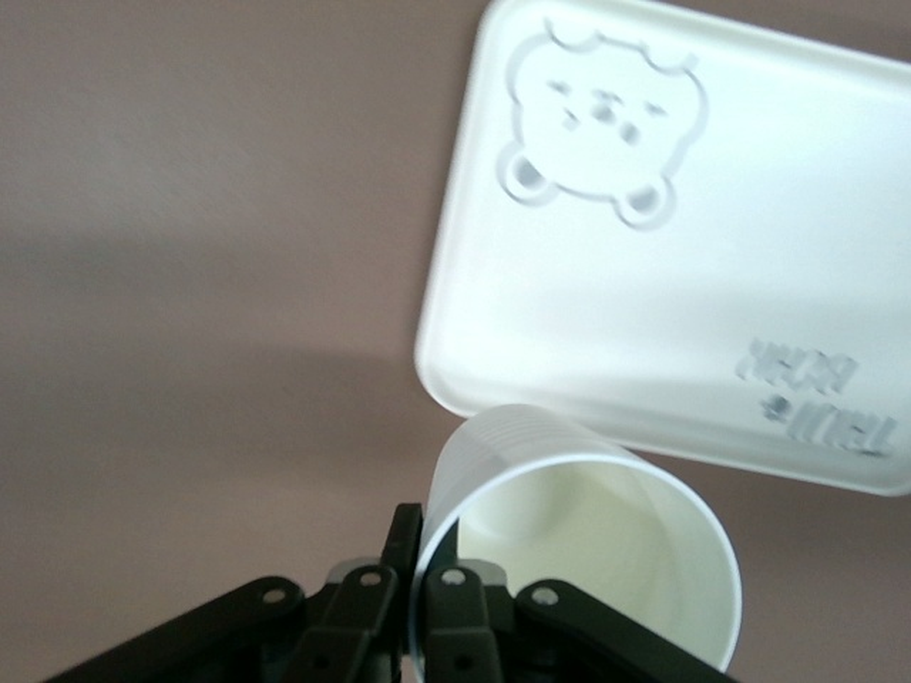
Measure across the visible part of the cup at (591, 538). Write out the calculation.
Real size ≈ 7.5 cm
Edge pixels: (420, 544), (725, 534)
Apparent size = sqrt((725 - 420)^2 + (544 - 534)^2) = 305 px
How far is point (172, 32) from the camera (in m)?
0.271
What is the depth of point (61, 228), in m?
0.286
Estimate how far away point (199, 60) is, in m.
0.274
